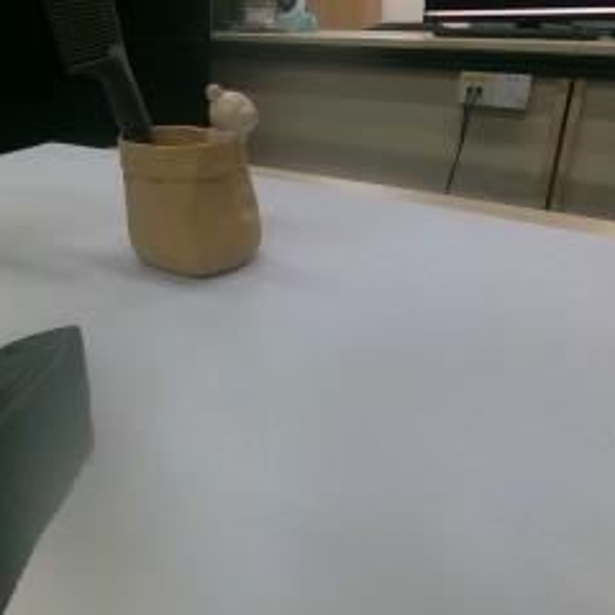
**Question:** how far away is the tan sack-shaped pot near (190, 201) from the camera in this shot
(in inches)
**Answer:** about 12.5 inches

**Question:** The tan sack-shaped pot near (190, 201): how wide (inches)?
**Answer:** about 3.1 inches

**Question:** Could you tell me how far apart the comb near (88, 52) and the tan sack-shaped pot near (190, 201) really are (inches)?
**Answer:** about 3.5 inches

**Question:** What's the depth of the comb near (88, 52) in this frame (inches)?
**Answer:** about 11.1 inches

